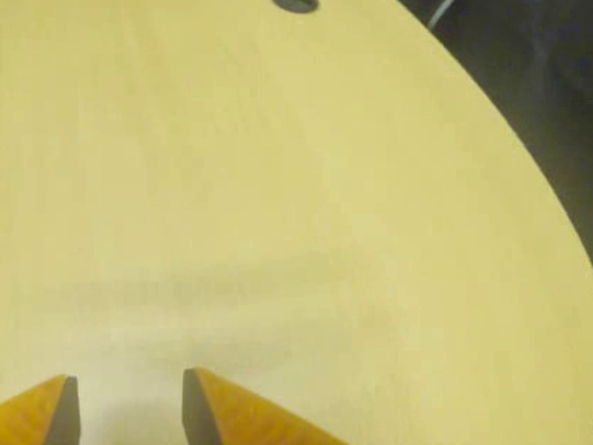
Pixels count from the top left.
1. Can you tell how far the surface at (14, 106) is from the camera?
In camera coordinates, the surface at (14, 106) has a depth of 0.305 metres.
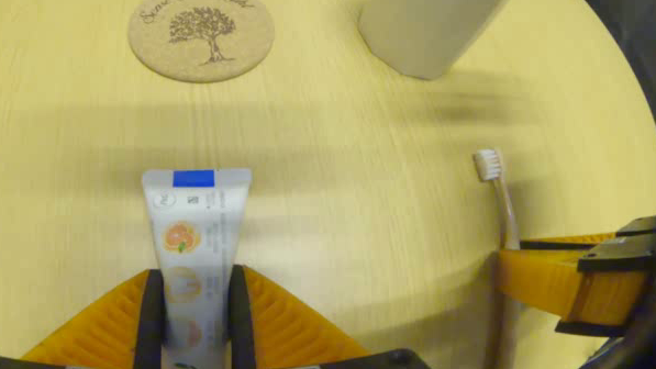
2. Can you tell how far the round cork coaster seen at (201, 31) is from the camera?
In camera coordinates, the round cork coaster seen at (201, 31) has a depth of 0.233 metres.
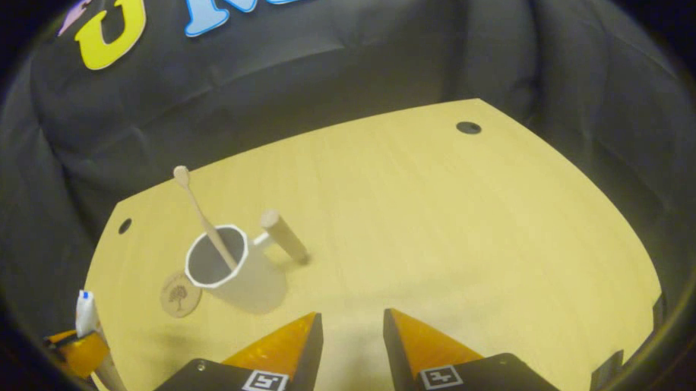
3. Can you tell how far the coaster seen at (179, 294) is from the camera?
In camera coordinates, the coaster seen at (179, 294) has a depth of 0.251 metres.
